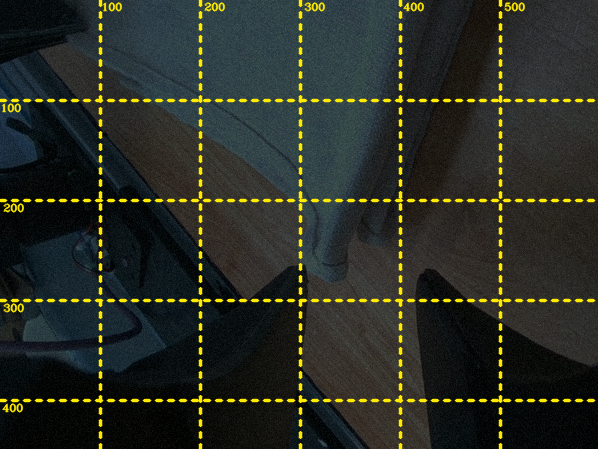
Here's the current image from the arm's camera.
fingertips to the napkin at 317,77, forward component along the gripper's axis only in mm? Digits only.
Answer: 82
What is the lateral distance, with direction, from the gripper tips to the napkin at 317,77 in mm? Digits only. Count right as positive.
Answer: -17
